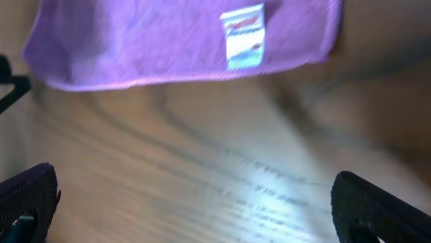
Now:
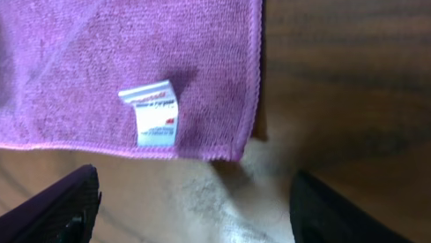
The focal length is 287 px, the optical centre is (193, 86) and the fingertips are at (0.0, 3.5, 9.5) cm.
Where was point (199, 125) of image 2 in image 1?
[284, 45]
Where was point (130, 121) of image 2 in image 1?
[221, 50]
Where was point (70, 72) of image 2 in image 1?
[168, 15]
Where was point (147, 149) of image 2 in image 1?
[236, 70]
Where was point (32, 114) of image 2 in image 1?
[131, 55]
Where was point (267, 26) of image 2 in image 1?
out of view
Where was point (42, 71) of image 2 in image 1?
[139, 20]
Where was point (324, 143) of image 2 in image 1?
[399, 47]
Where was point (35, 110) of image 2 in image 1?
[135, 50]
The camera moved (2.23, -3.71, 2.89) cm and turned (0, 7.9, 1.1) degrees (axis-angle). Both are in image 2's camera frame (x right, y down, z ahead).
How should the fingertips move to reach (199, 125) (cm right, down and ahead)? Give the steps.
Match in image 1: (284, 45)
Lens distortion: small
Corrected for the turn = (284, 45) rotated by (0, -7.9, -1.1) degrees = (241, 45)
Shift in y = 45 − 125 = -80 px
Pixels from centre = 45 − 86 = -41 px
Depth = (focal length × move down − pixels from centre × move ahead) / shift = (287 × (-3.71) − (-41) × 2.89) / (-80) = (-1064.77 − (-118.49)) / (-80) = -946.28 / (-80) = 11.8 cm
Right of the camera = (x − centre x) × depth / focal length = (199 − 193) × 11.8 / 287 = 0.2 cm
Down from the camera = (y − centre y) × depth / focal length = (125 − 86) × 11.8 / 287 = 1.6 cm
From the fingertips = (right, down, depth) − fingertips = (0.2, 1.6, 11.8) − (0.0, 3.5, 9.5) = (0.2, -1.9, 2.3) cm
Would the fingertips close on that exact spot? no
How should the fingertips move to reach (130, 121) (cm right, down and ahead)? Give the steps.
Match in image 1: (221, 50)
Lens distortion: small
Corrected for the turn = (221, 50) rotated by (0, -7.9, -1.1) degrees = (181, 50)
Shift in y = 50 − 121 = -71 px
Pixels from centre = 50 − 86 = -36 px
Depth = (focal length × move down − pixels from centre × move ahead) / shift = (287 × (-3.71) − (-36) × 2.89) / (-71) = (-1064.77 − (-104.04)) / (-71) = -960.73 / (-71) = 13.5 cm
Right of the camera = (x − centre x) × depth / focal length = (130 − 193) × 13.5 / 287 = -3.0 cm
Down from the camera = (y − centre y) × depth / focal length = (121 − 86) × 13.5 / 287 = 1.6 cm
From the fingertips = (right, down, depth) − fingertips = (-3.0, 1.6, 13.5) − (0.0, 3.5, 9.5) = (-3.0, -1.9, 4.0) cm
Would the fingertips close on that exact spot? no
